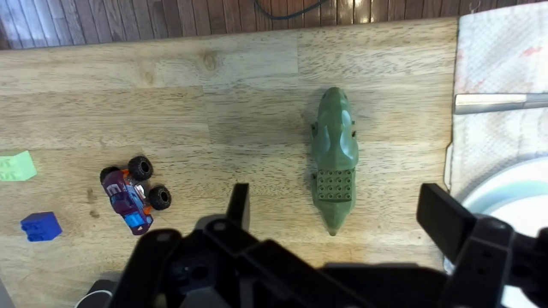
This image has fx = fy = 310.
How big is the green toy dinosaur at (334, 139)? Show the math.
Physical size ≈ 14.5 cm
Endpoints: (334, 87), (335, 234)
Size in pixels = √((335 - 334)² + (234 - 87)²) = 147 px
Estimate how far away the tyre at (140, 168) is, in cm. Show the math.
Physical size ≈ 2.7 cm
Endpoints: (134, 157), (146, 179)
Size in pixels = √((146 - 134)² + (179 - 157)²) = 25 px
Depth = focal length · physical size / size in pixels = 310 · 2.7 / 25 = 33.5 cm
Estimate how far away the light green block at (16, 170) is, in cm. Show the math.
Physical size ≈ 3.0 cm
Endpoints: (14, 156), (19, 180)
Size in pixels = √((19 - 14)² + (180 - 156)²) = 25 px
Depth = focal length · physical size / size in pixels = 310 · 3.0 / 25 = 37.2 cm
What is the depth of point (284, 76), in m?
0.306
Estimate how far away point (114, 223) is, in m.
0.405
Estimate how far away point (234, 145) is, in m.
0.341
